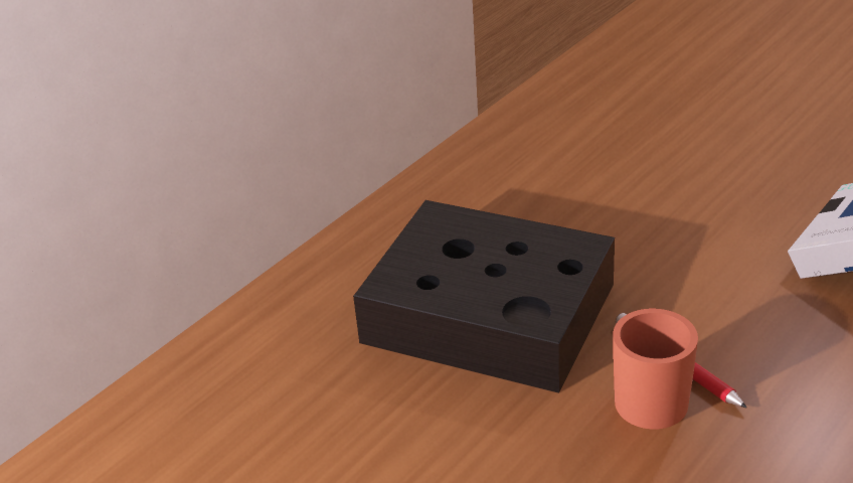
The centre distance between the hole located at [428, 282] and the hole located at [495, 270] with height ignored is 41 mm.
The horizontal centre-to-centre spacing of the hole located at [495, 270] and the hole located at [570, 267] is 45 mm.
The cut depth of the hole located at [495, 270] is 5 mm.
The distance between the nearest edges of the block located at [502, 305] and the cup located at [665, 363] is 29 mm.
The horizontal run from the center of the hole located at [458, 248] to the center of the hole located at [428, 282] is 37 mm.
